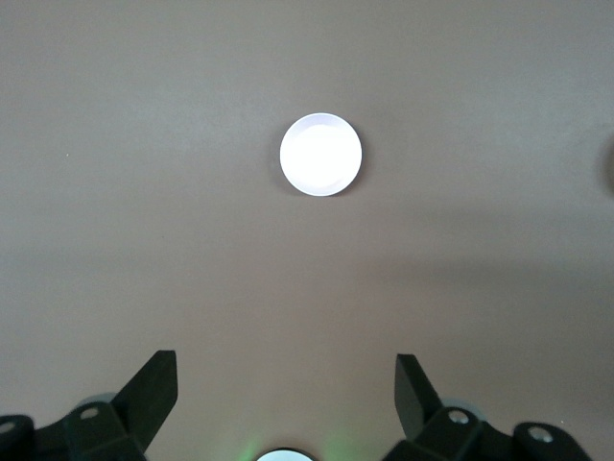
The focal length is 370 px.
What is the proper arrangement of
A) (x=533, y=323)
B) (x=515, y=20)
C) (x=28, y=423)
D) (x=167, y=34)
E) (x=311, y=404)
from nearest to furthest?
(x=28, y=423)
(x=515, y=20)
(x=167, y=34)
(x=533, y=323)
(x=311, y=404)

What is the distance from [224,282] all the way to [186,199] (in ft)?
0.51

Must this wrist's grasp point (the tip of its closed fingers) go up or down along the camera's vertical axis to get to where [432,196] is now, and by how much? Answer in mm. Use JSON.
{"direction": "up", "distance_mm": 123}

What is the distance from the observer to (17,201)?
644mm

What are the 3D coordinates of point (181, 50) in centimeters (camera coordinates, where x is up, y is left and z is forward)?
(28.6, 19.9, 57.4)

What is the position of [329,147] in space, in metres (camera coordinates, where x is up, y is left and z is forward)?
(0.136, -0.030, 0.580)

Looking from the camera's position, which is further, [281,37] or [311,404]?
[311,404]

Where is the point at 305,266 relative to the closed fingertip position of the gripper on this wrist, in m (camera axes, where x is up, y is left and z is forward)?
(0.009, -0.003, 0.461)

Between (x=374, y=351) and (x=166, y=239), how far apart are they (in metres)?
0.41

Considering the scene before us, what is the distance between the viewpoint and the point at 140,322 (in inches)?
26.39

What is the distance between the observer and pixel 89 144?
615 mm

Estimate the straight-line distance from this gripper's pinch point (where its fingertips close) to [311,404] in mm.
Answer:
568

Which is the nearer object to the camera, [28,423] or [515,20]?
[28,423]

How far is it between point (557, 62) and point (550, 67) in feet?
0.04

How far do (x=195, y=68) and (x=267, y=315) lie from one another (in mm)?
419

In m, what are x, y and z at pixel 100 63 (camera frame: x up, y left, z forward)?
(0.272, 0.335, 0.588)

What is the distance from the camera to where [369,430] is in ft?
2.22

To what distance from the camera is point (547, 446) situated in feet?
0.30

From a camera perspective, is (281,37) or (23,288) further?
(23,288)

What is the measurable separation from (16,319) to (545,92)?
97.9 centimetres

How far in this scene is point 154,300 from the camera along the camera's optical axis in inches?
25.97

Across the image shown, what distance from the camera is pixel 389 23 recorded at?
0.54 metres

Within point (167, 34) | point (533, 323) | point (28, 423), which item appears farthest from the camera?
point (533, 323)

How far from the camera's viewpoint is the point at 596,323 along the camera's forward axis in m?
0.60

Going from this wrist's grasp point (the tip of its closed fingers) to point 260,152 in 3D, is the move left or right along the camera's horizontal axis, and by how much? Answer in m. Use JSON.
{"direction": "left", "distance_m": 0.069}

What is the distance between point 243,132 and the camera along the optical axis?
1.939ft

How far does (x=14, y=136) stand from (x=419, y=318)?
0.75 meters
